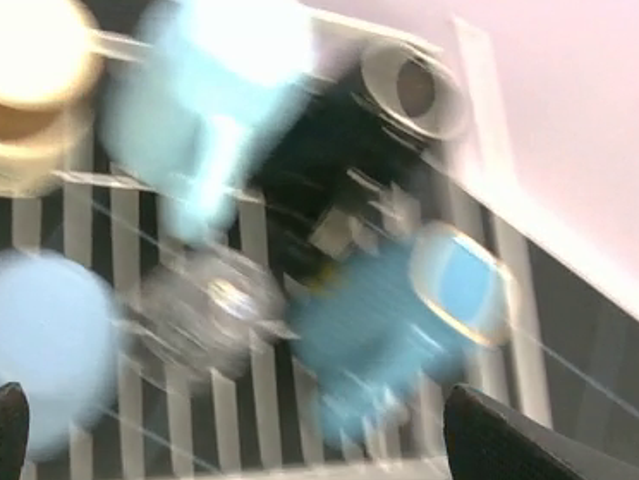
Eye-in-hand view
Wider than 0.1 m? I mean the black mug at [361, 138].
No.
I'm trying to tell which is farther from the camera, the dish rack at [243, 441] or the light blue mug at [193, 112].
The dish rack.
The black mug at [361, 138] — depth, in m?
Approximately 0.335 m.
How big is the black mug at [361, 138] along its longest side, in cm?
I'd say 13.4 cm.
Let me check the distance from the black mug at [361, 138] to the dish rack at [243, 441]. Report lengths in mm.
About 196 mm, straight-line.
